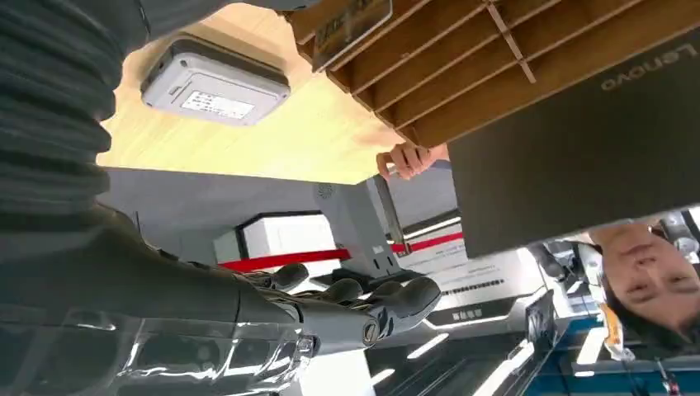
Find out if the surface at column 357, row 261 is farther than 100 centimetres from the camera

yep

